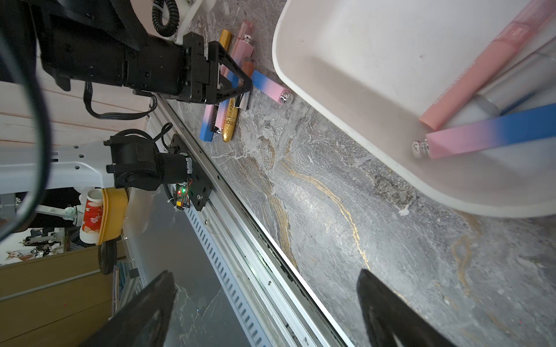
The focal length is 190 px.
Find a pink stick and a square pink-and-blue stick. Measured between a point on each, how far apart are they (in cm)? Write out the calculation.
Pink stick: at (469, 78), depth ≈ 14.7 cm
Square pink-and-blue stick: at (493, 133), depth ≈ 13.8 cm
Offset across the image ≈ 4.2 cm
Depth offset = 14.7 − 13.8 = 0.9 cm
Distance = √(offset across the image² + depth offset²) = √(4.2² + 0.9²) = 4.3 cm
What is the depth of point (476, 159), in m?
0.154
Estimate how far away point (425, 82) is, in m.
0.176
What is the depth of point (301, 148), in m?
0.263
